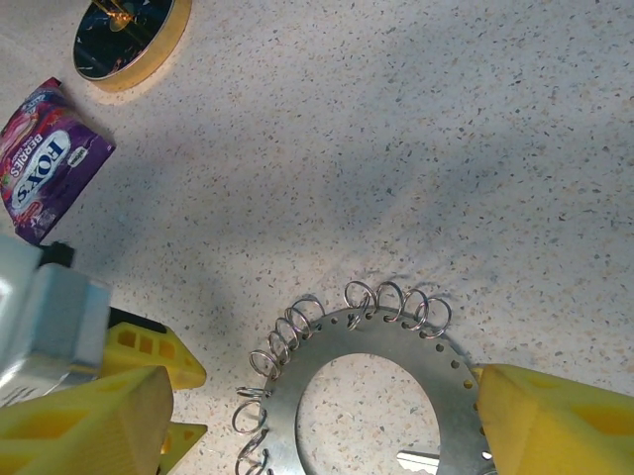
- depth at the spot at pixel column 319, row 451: 22.9 cm
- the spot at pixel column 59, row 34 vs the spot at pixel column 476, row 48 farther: The spot at pixel column 59, row 34
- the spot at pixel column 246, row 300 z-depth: 27.8 cm
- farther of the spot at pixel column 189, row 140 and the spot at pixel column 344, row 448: The spot at pixel column 189, row 140
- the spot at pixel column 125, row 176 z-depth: 37.3 cm
